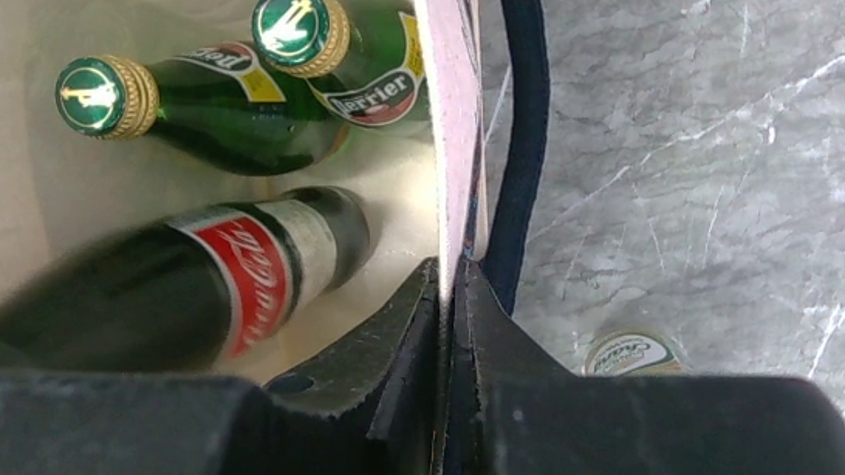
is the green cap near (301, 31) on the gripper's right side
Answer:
No.
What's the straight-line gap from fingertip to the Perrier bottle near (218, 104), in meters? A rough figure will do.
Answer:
0.14 m.
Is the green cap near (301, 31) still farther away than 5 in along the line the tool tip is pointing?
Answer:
No.
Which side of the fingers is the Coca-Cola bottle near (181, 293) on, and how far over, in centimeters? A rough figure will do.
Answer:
Left: 9 cm.
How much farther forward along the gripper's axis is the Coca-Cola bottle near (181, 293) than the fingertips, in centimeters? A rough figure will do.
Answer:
2 cm.
